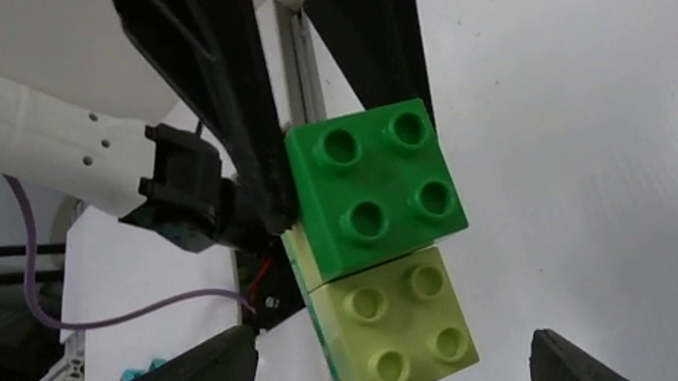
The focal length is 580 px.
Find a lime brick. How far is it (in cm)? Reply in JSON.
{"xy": [395, 336], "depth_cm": 12.8}
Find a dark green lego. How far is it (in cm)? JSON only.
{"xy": [376, 190], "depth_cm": 12.2}
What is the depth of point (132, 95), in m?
0.745
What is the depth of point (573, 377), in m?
0.109
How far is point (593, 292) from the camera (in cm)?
34.0
